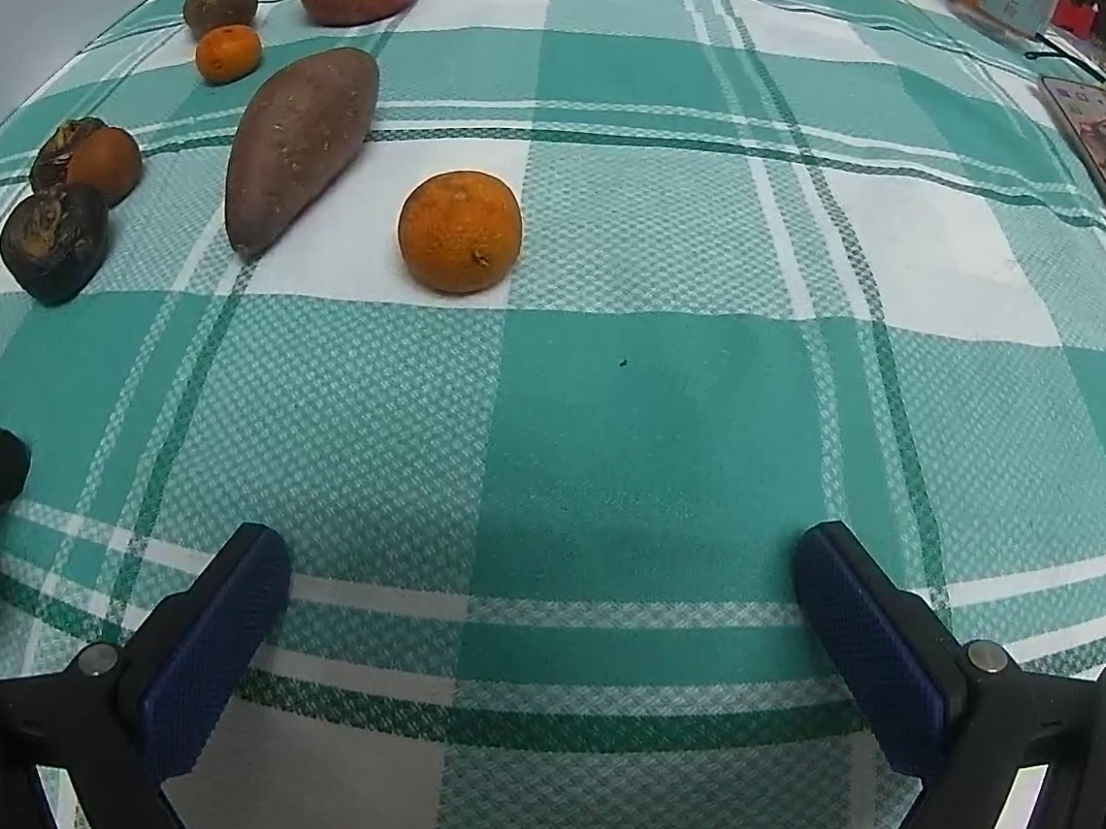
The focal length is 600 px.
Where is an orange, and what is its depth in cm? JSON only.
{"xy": [462, 230], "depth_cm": 14.0}
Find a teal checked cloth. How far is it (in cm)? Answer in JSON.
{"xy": [823, 270], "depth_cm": 15.8}
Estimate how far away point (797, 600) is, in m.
0.103
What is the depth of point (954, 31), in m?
0.316
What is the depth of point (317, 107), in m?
0.161
